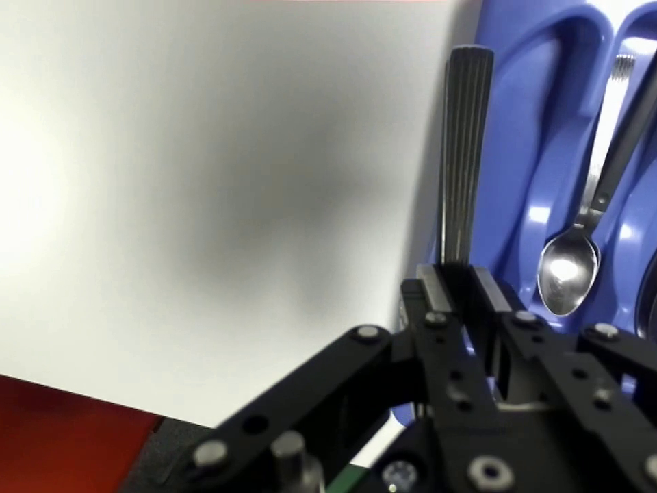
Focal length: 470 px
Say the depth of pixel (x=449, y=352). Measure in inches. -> 4 in.
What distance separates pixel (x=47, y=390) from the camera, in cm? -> 71 cm.
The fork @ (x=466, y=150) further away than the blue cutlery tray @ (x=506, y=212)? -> No.
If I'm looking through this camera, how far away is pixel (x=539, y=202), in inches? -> 13 in.
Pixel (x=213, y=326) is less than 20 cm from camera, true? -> No.
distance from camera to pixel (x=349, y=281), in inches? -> 16 in.
